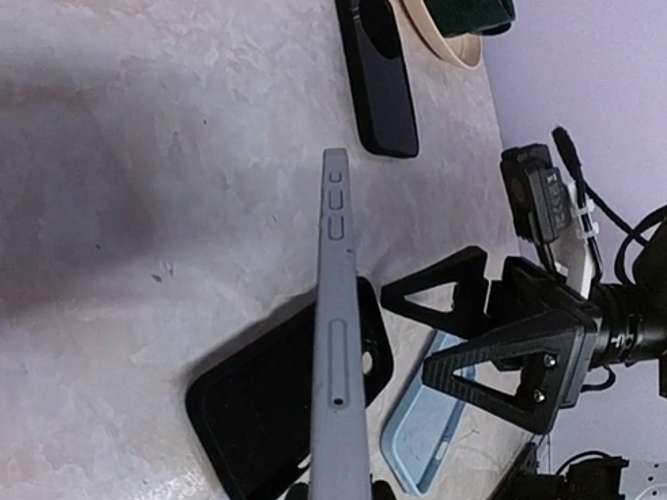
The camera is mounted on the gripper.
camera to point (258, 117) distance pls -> 26.0 centimetres
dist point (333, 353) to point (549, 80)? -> 72.8 centimetres
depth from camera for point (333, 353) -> 7.5 centimetres
